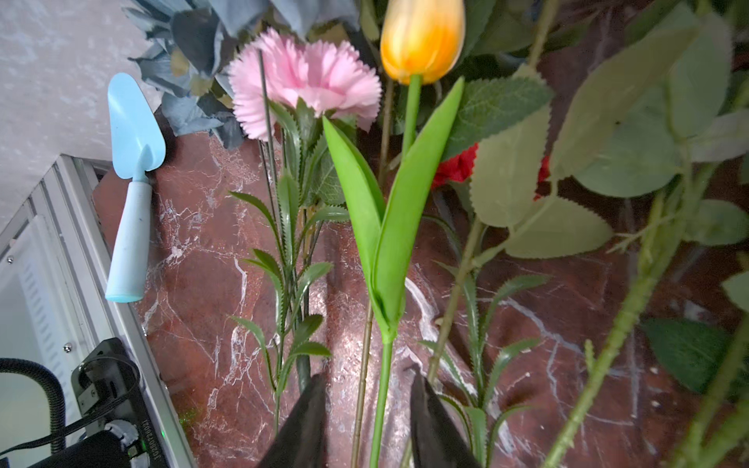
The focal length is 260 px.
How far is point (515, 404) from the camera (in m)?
0.15
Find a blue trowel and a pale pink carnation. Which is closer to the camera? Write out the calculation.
Blue trowel: pixel (139, 148), depth ≈ 25.6 cm
Pale pink carnation: pixel (318, 72), depth ≈ 11.1 cm
Compare the depths: 11.1 < 25.6
Answer: pale pink carnation
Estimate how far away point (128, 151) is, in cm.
25.9
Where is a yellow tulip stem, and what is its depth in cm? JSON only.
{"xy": [414, 85], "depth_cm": 11.3}
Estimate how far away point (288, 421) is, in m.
0.07
